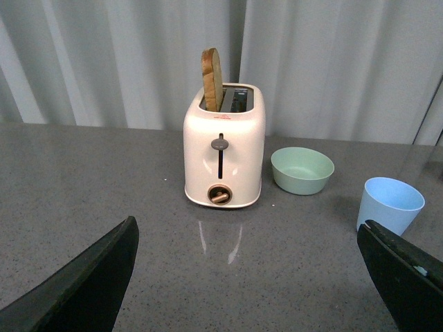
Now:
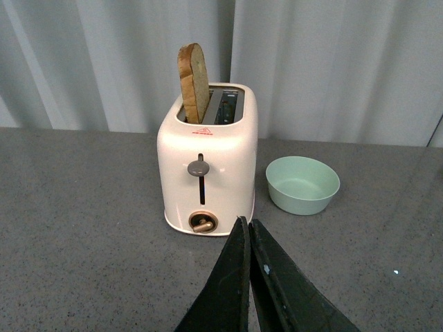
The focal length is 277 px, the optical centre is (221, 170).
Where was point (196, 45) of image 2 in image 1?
[215, 49]
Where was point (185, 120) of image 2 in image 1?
[206, 110]
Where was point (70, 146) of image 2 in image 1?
[94, 140]
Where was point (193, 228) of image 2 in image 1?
[211, 199]
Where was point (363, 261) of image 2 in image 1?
[354, 230]
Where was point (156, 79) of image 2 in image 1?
[173, 81]
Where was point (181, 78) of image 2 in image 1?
[204, 75]
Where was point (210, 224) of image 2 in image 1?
[226, 195]
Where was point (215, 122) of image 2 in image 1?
[231, 111]
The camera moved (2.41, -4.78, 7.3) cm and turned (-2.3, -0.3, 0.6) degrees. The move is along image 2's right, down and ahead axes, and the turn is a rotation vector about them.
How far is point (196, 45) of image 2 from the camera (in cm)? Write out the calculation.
Match in image 1: (215, 49)
Lens distortion: small
Corrected for the turn = (215, 49) rotated by (2.3, 0.3, -0.6) degrees = (215, 36)
Shift in x = 215 - 196 = 19 px
Pixels from centre = 215 - 221 = -6 px
Depth = (focal length × move right - pixels from centre × move ahead) / shift = (277 × 2.41 - (-6) × 7.3) / 19 = (667.57 - (-43.8)) / 19 = 711.37 / 19 = 37.4 cm
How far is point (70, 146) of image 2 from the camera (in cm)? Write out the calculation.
Match in image 1: (94, 140)
Lens distortion: small
Corrected for the turn = (94, 140) rotated by (2.3, 0.3, -0.6) degrees = (95, 130)
Shift in x = 95 - 70 = 25 px
Pixels from centre = 95 - 221 = -126 px
Depth = (focal length × move right - pixels from centre × move ahead) / shift = (277 × 2.41 - (-126) × 7.3) / 25 = (667.57 - (-919.8)) / 25 = 1587.37 / 25 = 63.5 cm
